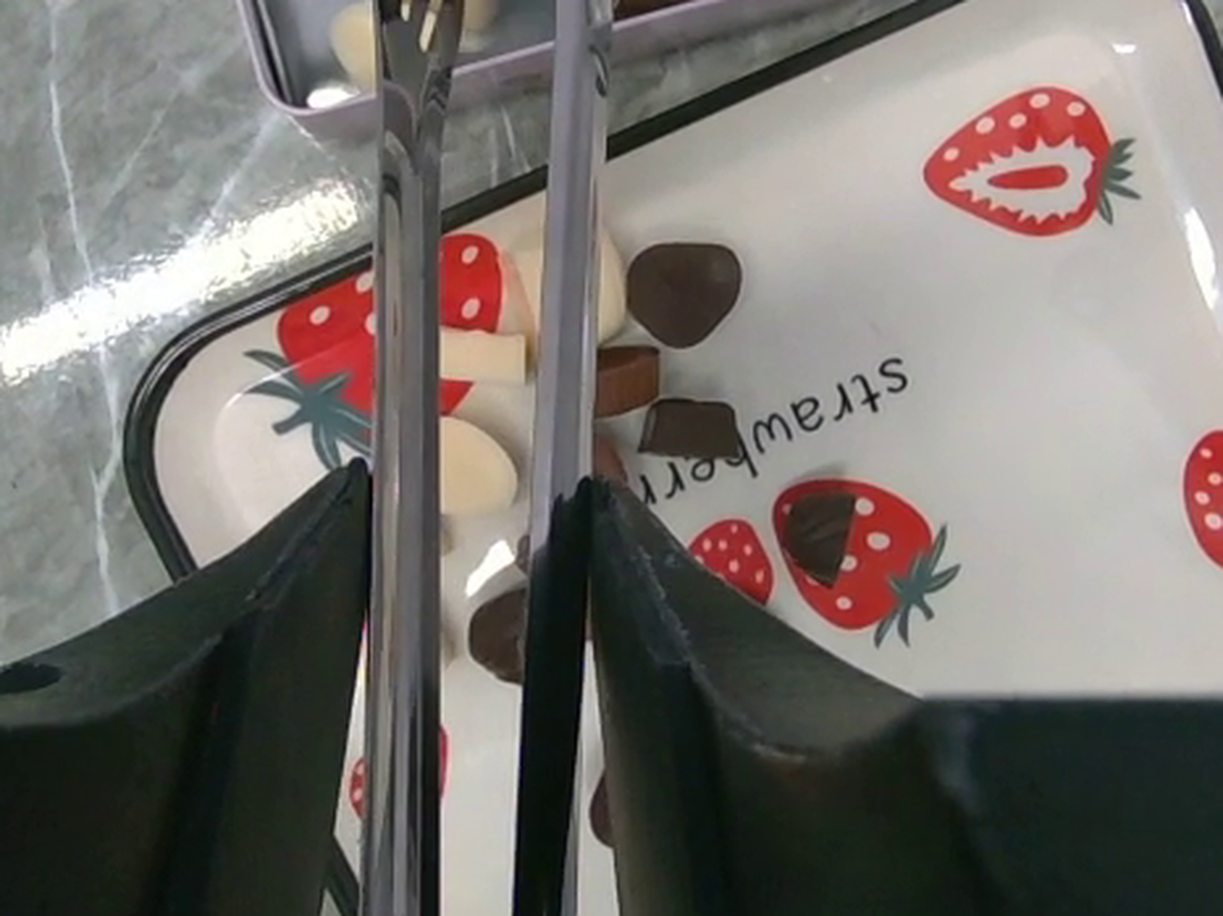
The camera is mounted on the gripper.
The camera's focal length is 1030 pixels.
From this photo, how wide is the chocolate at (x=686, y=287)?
around 0.032 m

